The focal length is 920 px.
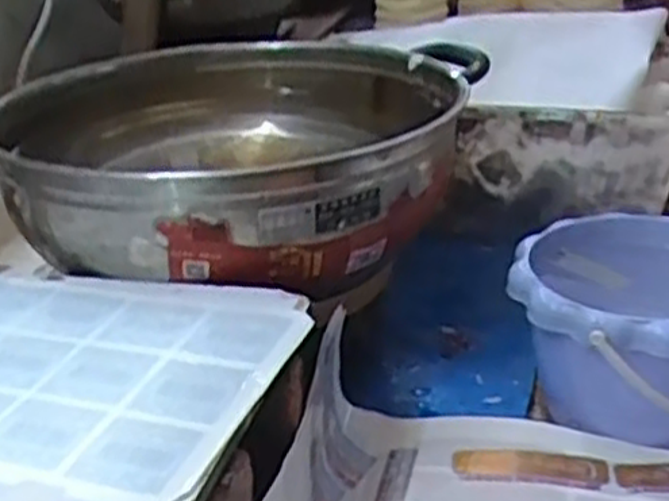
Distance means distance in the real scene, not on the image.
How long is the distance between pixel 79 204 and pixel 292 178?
0.399ft

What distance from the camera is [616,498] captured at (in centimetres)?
53.0

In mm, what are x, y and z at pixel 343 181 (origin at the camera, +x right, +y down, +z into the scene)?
(5, -38, 510)

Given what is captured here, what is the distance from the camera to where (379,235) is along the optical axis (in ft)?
1.784

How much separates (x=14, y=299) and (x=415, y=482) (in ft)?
0.845

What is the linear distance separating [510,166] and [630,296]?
0.219 meters

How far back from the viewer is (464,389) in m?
0.636

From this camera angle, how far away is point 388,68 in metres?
0.700

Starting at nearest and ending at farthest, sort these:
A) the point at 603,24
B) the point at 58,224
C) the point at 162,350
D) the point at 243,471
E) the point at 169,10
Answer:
the point at 243,471 < the point at 162,350 < the point at 58,224 < the point at 603,24 < the point at 169,10

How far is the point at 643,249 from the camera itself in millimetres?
623

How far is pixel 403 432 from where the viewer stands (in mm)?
581

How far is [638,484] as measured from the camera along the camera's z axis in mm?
541

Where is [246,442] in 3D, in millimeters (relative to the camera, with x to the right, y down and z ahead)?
(-41, 89, 423)

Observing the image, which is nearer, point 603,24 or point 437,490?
point 437,490

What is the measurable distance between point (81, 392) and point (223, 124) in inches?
13.01

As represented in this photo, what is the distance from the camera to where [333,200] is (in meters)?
0.512

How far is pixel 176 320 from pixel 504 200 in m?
0.407

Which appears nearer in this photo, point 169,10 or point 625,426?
point 625,426

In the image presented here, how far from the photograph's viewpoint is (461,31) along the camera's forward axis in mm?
1156

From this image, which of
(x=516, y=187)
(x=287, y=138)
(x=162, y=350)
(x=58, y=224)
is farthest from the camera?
(x=516, y=187)

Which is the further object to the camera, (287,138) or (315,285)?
(287,138)

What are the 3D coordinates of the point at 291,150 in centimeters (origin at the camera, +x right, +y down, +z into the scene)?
(-3.3, -7.7, 70.8)

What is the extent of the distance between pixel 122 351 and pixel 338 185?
148 mm
